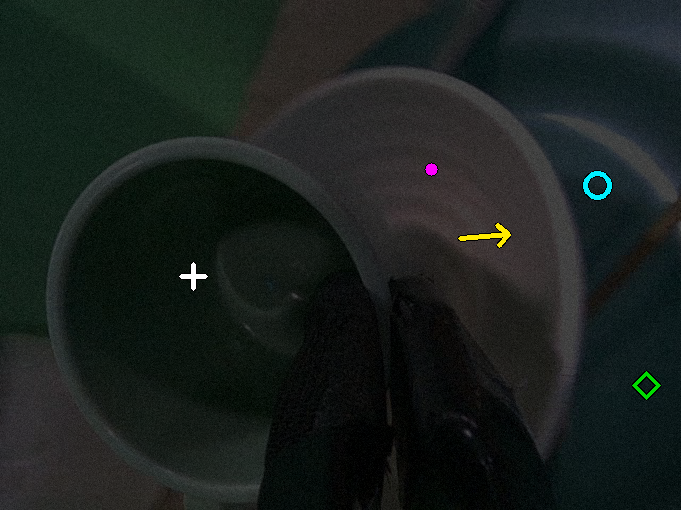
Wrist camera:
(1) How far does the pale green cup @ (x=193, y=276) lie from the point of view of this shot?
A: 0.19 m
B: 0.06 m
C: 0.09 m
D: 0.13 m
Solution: D: 0.13 m
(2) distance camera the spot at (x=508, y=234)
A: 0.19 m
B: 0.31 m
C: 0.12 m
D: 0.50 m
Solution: C: 0.12 m
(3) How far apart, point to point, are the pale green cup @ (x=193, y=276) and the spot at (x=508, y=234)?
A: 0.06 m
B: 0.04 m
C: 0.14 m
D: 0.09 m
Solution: D: 0.09 m
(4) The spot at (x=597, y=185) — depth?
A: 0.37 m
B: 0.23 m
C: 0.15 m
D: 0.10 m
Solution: C: 0.15 m
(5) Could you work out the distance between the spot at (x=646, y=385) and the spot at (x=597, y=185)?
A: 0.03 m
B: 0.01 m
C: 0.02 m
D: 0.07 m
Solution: D: 0.07 m
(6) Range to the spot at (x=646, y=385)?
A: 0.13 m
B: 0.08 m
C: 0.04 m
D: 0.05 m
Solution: A: 0.13 m
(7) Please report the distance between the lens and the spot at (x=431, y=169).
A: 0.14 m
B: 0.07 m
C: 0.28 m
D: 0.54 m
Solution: A: 0.14 m
